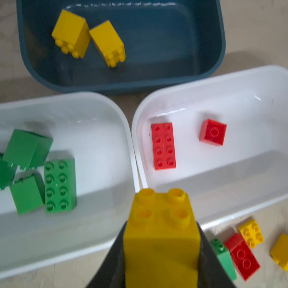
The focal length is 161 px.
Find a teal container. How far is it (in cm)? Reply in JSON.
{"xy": [166, 50], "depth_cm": 26.5}
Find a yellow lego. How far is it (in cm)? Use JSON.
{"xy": [161, 234], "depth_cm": 6.7}
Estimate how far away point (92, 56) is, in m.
0.248
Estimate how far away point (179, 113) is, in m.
0.260
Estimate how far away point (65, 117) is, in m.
0.225
